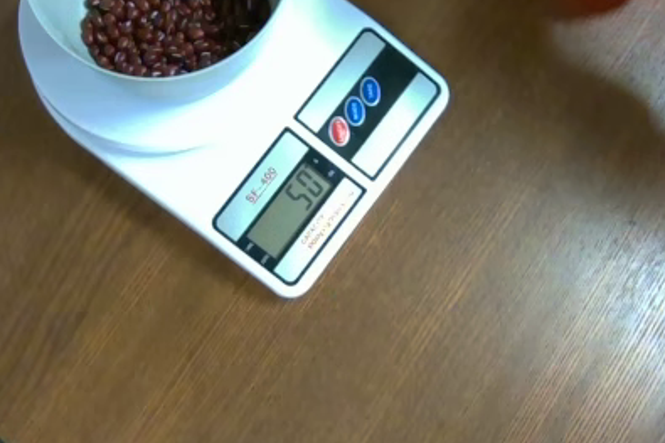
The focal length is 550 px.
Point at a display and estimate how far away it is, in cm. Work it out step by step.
Pixel: (303, 192)
Edge pixels: (260, 248), (318, 174)
Size in the image = √((318 − 260)² + (248 − 174)²) = 94 px
True size ≈ 5.1 cm
Distance from the camera = focal length × true size ÷ size in the image = 550 × 5.1 ÷ 94 = 29.8 cm
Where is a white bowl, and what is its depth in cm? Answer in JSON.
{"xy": [202, 86], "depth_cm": 25.3}
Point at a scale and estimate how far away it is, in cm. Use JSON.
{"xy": [266, 159], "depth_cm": 29.3}
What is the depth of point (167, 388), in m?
0.299
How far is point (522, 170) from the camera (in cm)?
31.7
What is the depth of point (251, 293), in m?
0.306
